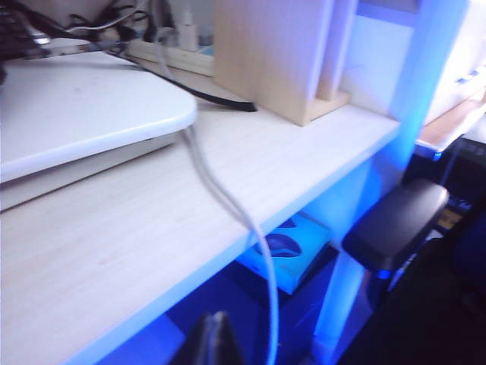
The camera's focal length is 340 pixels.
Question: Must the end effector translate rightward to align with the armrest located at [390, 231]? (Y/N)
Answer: Y

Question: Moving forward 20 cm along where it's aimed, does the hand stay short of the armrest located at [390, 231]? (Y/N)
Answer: Y

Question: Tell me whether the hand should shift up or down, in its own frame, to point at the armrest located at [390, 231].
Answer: down

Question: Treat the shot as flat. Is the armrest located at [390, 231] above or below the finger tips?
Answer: above

